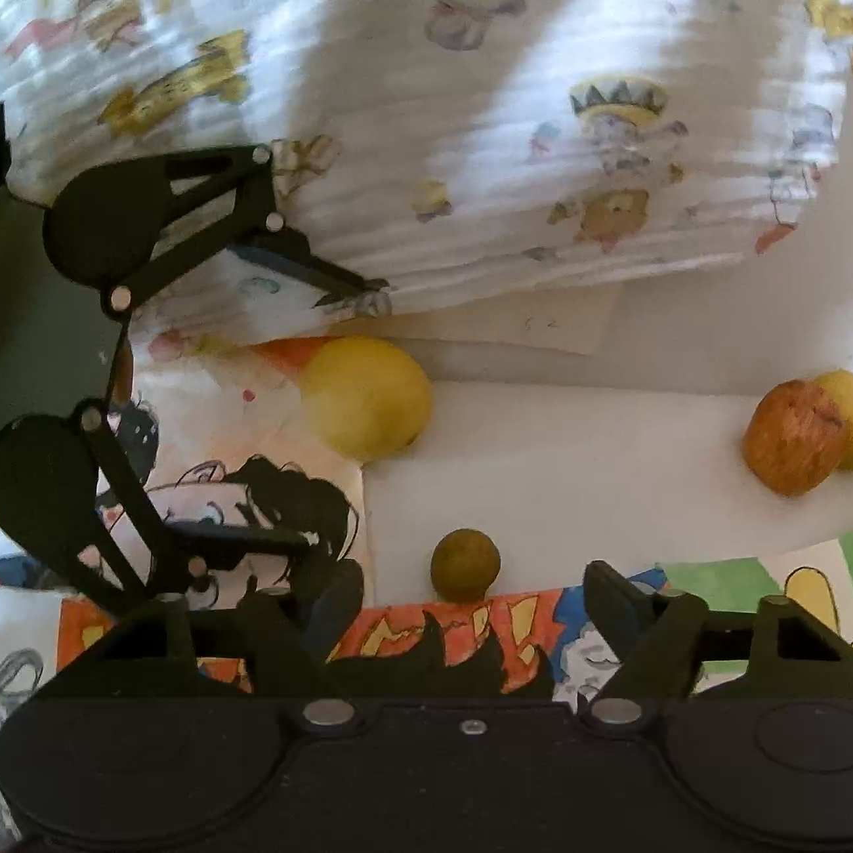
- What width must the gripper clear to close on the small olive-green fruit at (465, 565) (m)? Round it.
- I'd say 0.03m.
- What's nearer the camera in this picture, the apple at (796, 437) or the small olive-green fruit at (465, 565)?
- Closer: the small olive-green fruit
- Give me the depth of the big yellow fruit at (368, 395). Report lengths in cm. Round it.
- It's roughly 20cm from the lens.
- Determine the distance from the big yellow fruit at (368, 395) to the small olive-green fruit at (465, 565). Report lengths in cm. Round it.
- About 8cm, straight-line.
